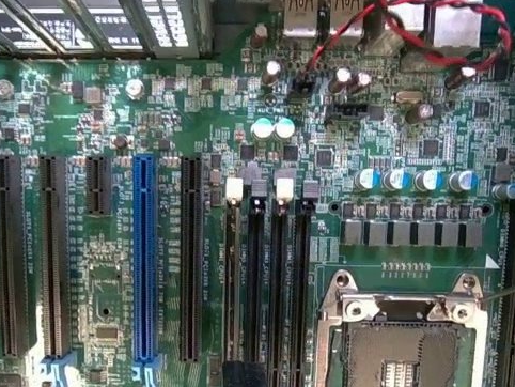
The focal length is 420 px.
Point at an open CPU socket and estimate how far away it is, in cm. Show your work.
Position in the image: (403, 370)
Edge pixels: (315, 353), (484, 361)
Size in pixels = √((484 − 315)² + (361 − 353)²) = 169 px
True size ≈ 7.8 cm
Distance from the camera = focal length × true size / size in pixels = 420 × 7.8 / 169 = 19.4 cm
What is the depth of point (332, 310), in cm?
19.1
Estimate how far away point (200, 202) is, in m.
0.184
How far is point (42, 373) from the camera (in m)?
0.186
